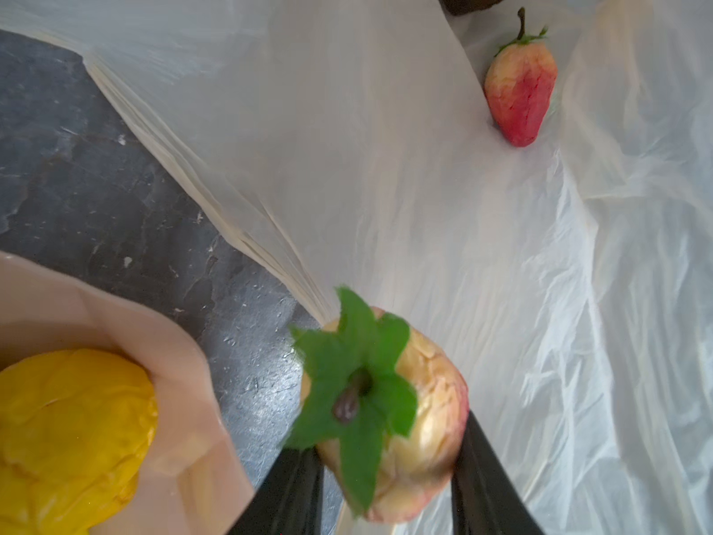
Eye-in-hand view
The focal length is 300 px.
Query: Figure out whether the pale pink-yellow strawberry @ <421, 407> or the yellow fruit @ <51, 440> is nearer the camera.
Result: Should be the pale pink-yellow strawberry.
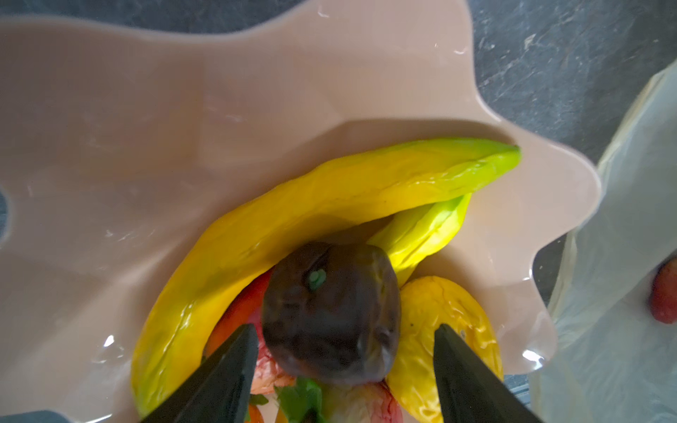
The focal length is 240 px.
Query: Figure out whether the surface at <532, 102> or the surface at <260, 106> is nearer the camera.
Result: Should be the surface at <260, 106>.
